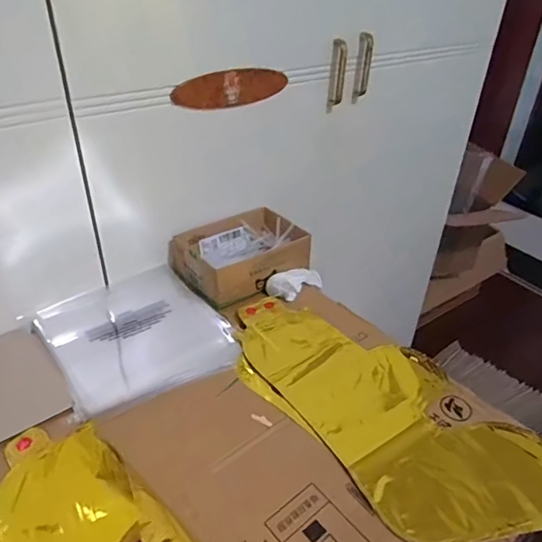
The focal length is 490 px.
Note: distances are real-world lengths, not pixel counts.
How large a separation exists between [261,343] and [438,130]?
837 mm

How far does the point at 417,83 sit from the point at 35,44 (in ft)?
2.87

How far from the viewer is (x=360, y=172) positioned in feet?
4.71

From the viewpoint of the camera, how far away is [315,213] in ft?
5.25

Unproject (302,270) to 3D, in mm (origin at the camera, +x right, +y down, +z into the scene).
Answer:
(51, 0, 792)

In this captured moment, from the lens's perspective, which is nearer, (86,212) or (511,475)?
(511,475)

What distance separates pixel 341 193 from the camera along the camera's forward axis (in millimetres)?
1517

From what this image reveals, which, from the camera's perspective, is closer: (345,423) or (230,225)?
(345,423)

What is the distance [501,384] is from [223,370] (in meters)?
0.65

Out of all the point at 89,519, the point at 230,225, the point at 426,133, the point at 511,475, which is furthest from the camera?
the point at 426,133

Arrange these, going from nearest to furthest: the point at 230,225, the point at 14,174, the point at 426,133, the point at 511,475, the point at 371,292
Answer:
the point at 511,475, the point at 14,174, the point at 230,225, the point at 426,133, the point at 371,292

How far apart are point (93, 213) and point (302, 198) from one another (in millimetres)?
970

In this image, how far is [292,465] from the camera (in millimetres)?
514

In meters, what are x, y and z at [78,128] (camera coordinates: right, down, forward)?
(-0.236, -0.175, 0.617)

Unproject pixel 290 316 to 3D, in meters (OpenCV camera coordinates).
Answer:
(0.029, 0.066, 0.710)

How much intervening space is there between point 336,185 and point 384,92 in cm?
33.1

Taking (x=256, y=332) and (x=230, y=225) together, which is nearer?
(x=256, y=332)

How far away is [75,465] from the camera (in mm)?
500

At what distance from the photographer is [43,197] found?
647mm

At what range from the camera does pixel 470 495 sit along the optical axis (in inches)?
19.46

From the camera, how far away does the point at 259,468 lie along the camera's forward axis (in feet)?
1.67

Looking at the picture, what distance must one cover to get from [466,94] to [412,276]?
23.12 inches

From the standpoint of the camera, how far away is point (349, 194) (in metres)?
1.50
